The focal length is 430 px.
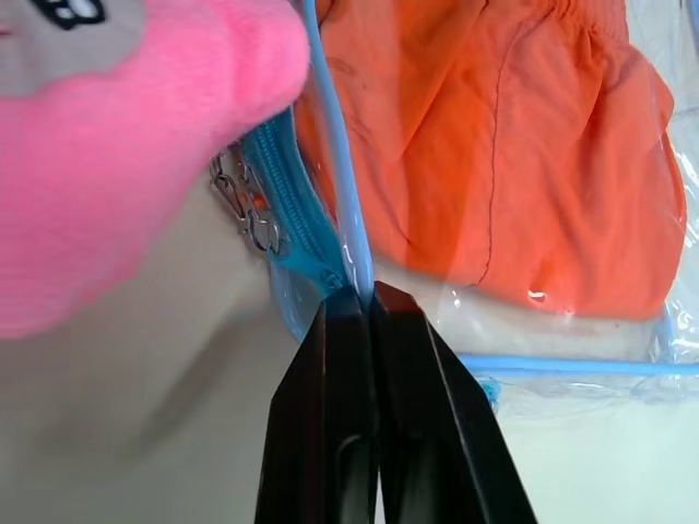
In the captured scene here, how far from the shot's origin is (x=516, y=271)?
0.446 ft

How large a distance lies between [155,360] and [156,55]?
0.209 ft

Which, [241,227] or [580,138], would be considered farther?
[580,138]

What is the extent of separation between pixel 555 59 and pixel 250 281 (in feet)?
0.461

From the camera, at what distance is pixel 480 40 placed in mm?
140

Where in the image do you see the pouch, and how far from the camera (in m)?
(352, 262), 0.093 m

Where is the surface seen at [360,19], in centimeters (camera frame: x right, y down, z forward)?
(0.5, -6.9, 12.2)

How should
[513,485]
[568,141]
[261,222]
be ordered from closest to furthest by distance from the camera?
[513,485] < [261,222] < [568,141]

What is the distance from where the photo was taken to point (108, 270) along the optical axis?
0.069 meters

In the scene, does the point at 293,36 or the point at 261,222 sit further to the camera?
the point at 261,222

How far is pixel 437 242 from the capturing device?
122mm

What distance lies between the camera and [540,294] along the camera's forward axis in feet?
0.465

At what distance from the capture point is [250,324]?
0.348 ft

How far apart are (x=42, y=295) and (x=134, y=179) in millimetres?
22

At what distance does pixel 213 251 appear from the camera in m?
0.104

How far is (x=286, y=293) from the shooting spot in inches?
4.18

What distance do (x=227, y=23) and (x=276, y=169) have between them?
3.4cm

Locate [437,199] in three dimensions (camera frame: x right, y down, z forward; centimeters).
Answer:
(2.7, -1.8, 12.3)
